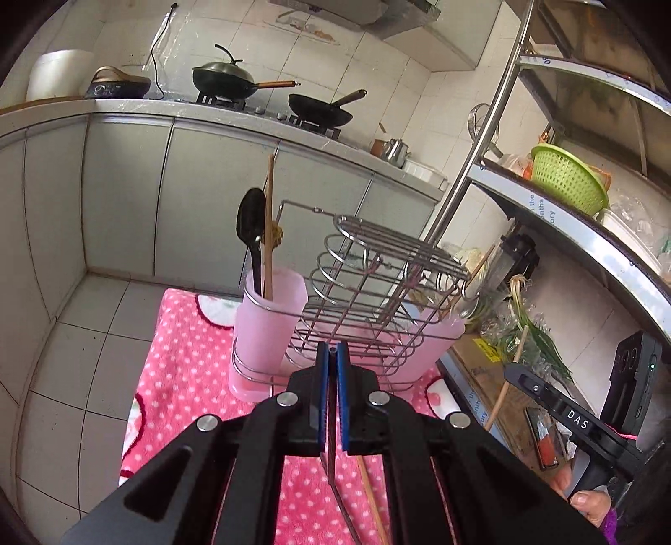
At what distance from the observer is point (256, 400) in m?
0.272

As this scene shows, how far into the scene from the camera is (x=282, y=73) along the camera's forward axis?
3.344ft

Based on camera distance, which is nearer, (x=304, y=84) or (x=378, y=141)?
(x=304, y=84)

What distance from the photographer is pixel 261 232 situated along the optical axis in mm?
222

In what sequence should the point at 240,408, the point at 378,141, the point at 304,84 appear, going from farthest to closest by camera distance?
the point at 378,141 > the point at 304,84 > the point at 240,408

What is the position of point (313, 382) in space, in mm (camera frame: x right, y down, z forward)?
(-7, 36, 90)

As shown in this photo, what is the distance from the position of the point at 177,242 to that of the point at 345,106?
114.9 centimetres

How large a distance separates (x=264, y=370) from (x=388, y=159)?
48.60 inches

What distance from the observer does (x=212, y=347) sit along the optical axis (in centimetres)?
33.1

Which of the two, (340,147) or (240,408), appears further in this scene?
(340,147)

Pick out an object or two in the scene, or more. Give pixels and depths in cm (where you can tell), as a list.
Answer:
- black spoon (250, 227): 20.5 cm
- dark chopstick (332, 445)
- pink dotted towel (185, 356): 29.5 cm
- wire dish rack (378, 294)

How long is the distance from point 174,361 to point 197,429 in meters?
0.281

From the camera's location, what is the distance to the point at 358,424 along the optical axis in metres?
0.073

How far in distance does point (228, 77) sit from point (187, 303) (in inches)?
37.00

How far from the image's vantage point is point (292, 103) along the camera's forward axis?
933 mm

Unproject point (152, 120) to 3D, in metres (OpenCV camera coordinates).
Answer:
(-0.610, -0.555, 0.578)

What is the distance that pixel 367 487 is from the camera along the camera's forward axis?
239 millimetres

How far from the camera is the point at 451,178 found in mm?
1069
